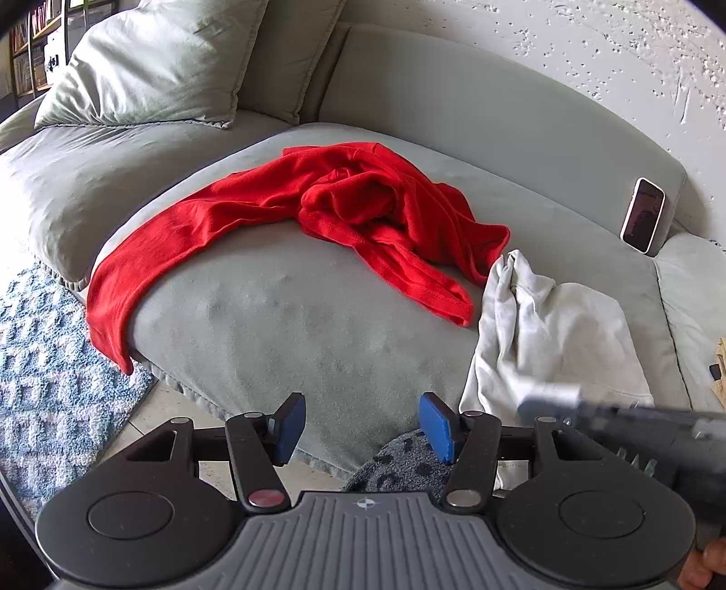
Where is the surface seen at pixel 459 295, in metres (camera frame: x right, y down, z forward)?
(0.085, -0.022, 0.307)

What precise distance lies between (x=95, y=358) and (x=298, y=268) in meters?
0.622

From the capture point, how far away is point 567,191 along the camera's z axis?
0.596 metres

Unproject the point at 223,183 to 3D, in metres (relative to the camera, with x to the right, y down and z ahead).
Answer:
(-0.177, -0.167, 0.365)

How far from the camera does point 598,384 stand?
262mm

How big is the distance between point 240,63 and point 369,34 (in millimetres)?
310

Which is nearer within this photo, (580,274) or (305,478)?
(580,274)

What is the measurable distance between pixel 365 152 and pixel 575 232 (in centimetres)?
42.1

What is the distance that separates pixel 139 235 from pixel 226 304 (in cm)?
16.9

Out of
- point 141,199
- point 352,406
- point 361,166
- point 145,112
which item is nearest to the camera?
point 352,406

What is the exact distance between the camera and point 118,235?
33.4 centimetres

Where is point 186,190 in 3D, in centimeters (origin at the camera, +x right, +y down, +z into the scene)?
(-25.5, -18.1, 40.3)

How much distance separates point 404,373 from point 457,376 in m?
0.043

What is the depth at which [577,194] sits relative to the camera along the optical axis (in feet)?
1.936

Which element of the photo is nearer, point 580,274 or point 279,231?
point 279,231

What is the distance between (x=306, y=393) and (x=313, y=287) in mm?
96

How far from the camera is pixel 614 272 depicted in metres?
0.464

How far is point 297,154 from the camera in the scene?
0.341 meters

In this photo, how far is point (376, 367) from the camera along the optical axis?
0.262 metres

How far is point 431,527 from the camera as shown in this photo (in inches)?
2.02

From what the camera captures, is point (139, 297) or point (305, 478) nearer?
point (139, 297)

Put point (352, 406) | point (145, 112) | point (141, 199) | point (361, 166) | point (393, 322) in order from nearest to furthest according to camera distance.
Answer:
1. point (352, 406)
2. point (393, 322)
3. point (361, 166)
4. point (141, 199)
5. point (145, 112)

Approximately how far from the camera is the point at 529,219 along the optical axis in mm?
502
